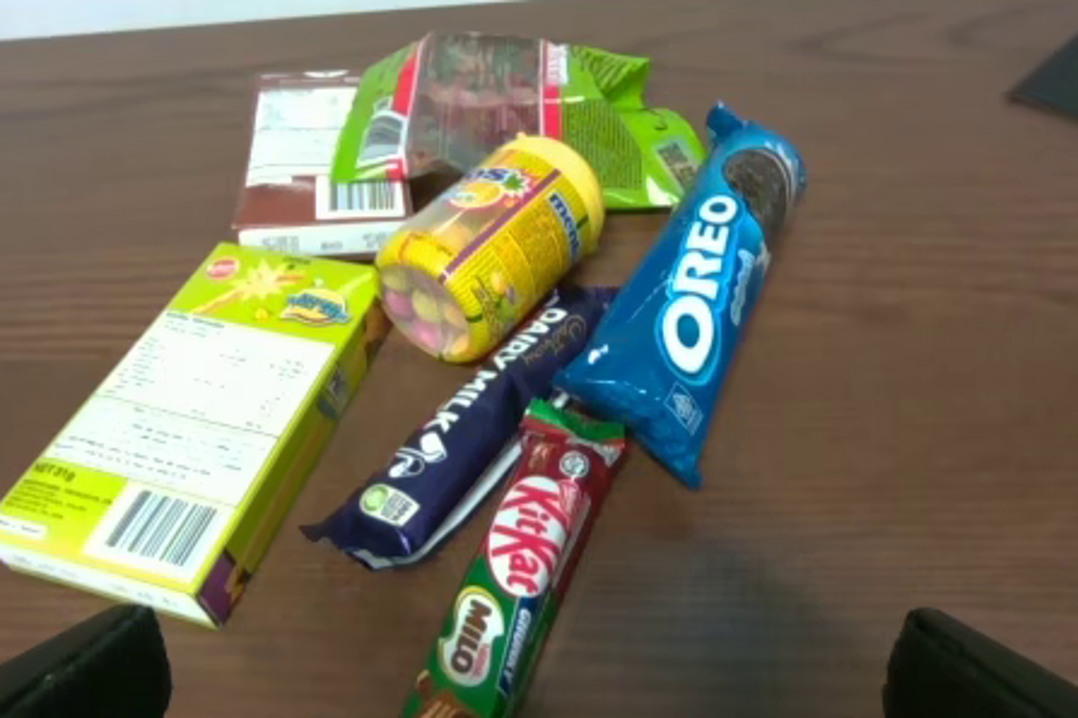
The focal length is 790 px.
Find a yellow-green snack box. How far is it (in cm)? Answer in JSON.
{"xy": [141, 514], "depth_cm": 23.9}
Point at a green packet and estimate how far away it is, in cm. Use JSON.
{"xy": [469, 90], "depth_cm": 39.6}
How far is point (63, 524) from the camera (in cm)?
23.7
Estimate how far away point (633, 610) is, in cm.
23.5
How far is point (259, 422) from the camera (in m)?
0.264
